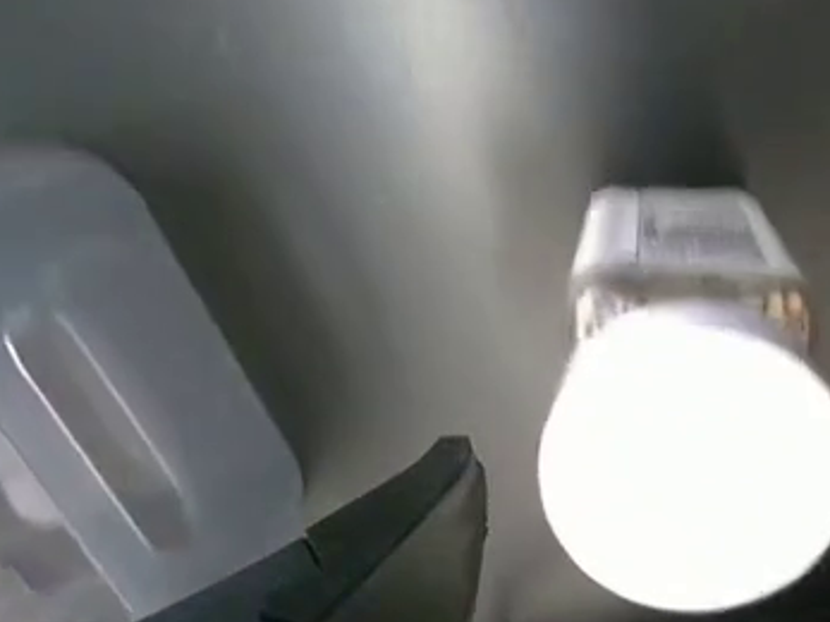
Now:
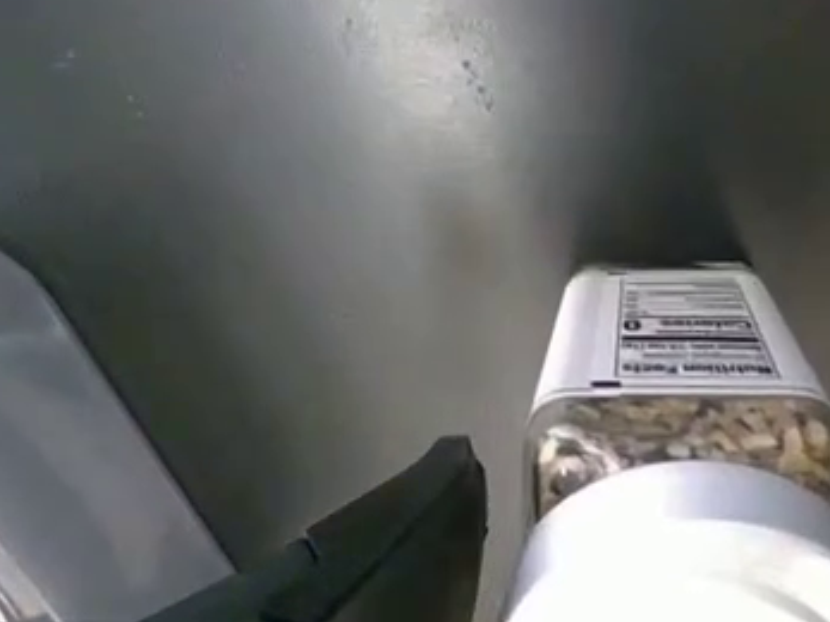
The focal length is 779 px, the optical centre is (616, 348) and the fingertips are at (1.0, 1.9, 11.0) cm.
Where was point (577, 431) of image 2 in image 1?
[606, 289]
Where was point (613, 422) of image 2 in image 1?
[634, 284]
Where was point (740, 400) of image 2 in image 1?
[735, 277]
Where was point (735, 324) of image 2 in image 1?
[735, 230]
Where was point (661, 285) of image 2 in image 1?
[674, 202]
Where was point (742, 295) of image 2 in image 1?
[741, 210]
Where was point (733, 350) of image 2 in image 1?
[733, 247]
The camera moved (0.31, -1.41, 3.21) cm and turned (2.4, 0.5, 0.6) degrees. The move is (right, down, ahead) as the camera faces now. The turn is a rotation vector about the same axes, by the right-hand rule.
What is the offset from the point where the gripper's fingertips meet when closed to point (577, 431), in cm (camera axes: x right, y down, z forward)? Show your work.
In image 1: (606, 289)
Lens distortion: small
With the camera's turn undone = (606, 289) rotated by (-2.4, -0.5, -0.6) degrees = (599, 322)
Disparity in y = 322 - 431 = -109 px
Pixels from centre = 322 - 348 = -26 px
Depth = (focal length · move down - pixels from centre · move ahead) / disparity = (779 · (-1.41) - (-26) · 3.21) / (-109) = (-1098.39 - (-83.46)) / (-109) = -1014.93 / (-109) = 9.3 cm
Right of the camera = (x - centre x) · depth / focal length = (577 - 616) · 9.3 / 779 = -0.5 cm
Down from the camera = (y - centre y) · depth / focal length = (431 - 348) · 9.3 / 779 = 1.0 cm
Offset = (right, down, depth) - fingertips = (-0.5, 1.0, 9.3) - (1.0, 1.9, 11.0) = (-1.5, -0.9, -1.7) cm
Between the fingers? maybe
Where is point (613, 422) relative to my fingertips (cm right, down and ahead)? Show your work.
In image 1: (634, 284)
Lens distortion: small
With the camera's turn undone = (634, 284) rotated by (-2.4, -0.5, -0.6) degrees = (627, 317)
Disparity in y = 317 - 422 = -105 px
Pixels from centre = 317 - 348 = -31 px
Depth = (focal length · move down - pixels from centre · move ahead) / disparity = (779 · (-1.41) - (-31) · 3.21) / (-105) = (-1098.39 - (-99.51)) / (-105) = -998.88 / (-105) = 9.5 cm
Right of the camera = (x - centre x) · depth / focal length = (613 - 616) · 9.5 / 779 = 0.0 cm
Down from the camera = (y - centre y) · depth / focal length = (422 - 348) · 9.5 / 779 = 0.9 cm
Offset = (right, down, depth) - fingertips = (0.0, 0.9, 9.5) - (1.0, 1.9, 11.0) = (-1.0, -1.0, -1.5) cm
Between the fingers? maybe
